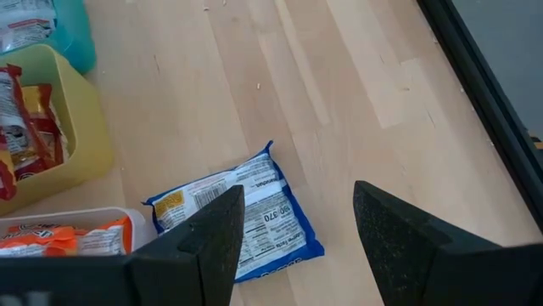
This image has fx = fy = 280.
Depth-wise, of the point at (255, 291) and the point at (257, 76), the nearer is the point at (255, 291).
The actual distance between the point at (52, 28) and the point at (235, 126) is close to 22.7 cm.
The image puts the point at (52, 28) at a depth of 29.8 cm.
